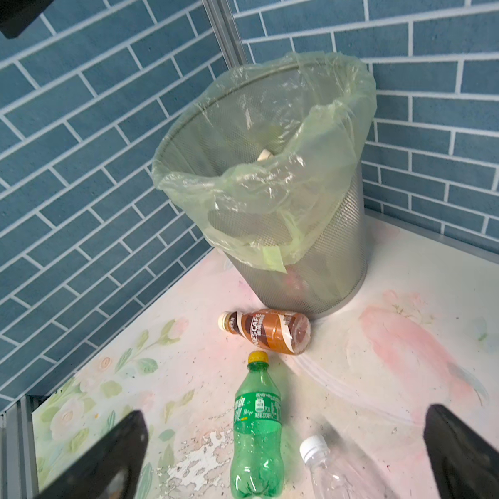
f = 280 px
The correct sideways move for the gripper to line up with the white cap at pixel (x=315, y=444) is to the right.
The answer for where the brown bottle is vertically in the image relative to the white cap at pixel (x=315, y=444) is up.
